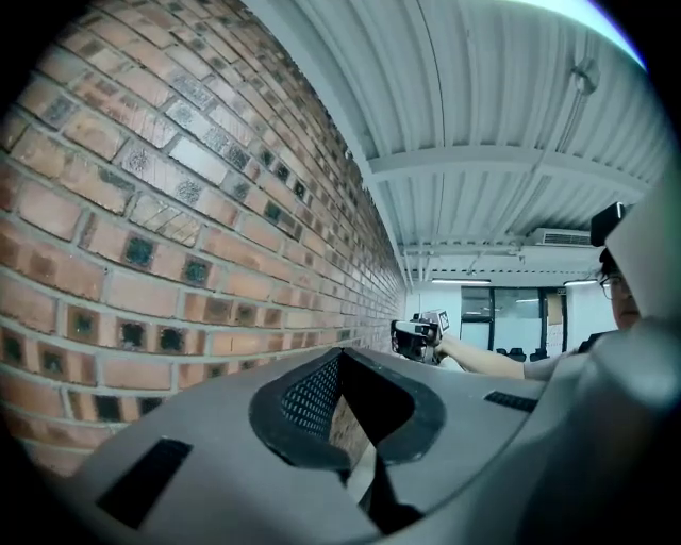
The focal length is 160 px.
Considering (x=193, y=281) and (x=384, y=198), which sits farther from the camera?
(x=384, y=198)

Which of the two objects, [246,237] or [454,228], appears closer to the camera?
[246,237]

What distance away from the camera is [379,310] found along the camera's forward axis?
1.31 m

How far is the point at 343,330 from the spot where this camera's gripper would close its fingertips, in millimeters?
635

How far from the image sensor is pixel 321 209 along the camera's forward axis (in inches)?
21.14

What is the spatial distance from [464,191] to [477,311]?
338.2 cm

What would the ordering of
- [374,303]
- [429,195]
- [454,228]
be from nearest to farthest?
[374,303] → [429,195] → [454,228]

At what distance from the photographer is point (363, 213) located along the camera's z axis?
0.92 m

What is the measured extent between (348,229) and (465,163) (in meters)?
1.07

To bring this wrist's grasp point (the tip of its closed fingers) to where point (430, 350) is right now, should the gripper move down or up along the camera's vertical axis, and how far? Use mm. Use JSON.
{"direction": "down", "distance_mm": 162}

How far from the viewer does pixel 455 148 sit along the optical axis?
0.90 metres

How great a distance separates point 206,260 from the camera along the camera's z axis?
0.760 feet

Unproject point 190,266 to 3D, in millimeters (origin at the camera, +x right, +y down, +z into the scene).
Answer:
(-241, -8, 207)

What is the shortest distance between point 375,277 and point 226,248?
3.368ft

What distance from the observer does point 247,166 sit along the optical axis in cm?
28.1

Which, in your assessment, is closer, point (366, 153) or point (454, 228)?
point (366, 153)

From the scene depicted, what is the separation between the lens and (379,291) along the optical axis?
1.29m

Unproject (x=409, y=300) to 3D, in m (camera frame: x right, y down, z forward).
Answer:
(1.744, 0.735, 3.791)

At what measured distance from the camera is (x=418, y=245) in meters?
2.21

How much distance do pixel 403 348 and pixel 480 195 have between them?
6.175 feet

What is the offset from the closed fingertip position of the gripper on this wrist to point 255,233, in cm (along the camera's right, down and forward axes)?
(-18.8, -13.5, 21.1)

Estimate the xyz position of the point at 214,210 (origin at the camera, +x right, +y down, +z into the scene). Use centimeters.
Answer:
(-22.4, -11.0, 23.6)

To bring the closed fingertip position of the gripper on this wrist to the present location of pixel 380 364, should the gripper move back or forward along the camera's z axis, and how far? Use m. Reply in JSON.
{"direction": "back", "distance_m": 0.026}

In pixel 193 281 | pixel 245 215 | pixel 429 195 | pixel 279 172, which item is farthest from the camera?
pixel 429 195

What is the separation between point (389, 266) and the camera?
68.32 inches

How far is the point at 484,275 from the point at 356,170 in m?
4.20

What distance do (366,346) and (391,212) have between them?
1613mm
